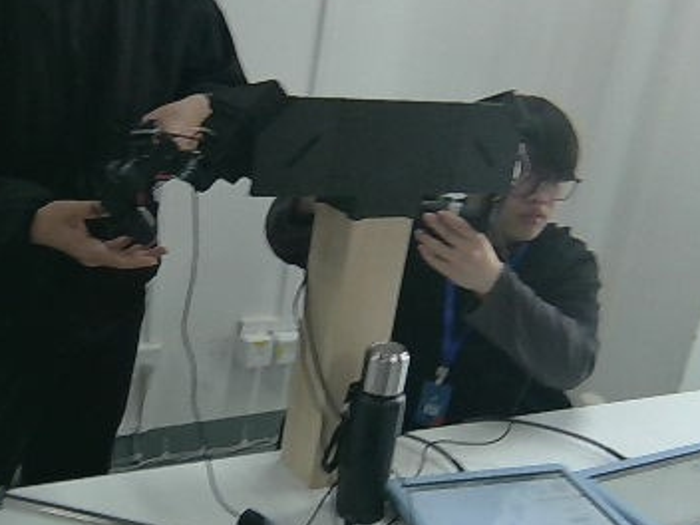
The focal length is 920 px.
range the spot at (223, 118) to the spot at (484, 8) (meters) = 1.84
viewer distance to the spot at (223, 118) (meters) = 1.14
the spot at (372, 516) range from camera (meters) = 1.25
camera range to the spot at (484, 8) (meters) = 2.80
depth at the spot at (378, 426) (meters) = 1.22
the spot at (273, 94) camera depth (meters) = 1.14
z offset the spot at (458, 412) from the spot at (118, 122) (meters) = 0.33
